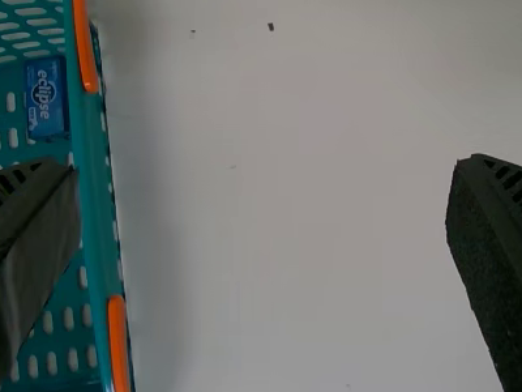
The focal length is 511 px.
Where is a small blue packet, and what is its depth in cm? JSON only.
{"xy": [47, 97], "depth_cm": 48.9}
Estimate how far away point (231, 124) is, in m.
0.367
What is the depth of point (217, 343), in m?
0.342
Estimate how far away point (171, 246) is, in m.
0.353
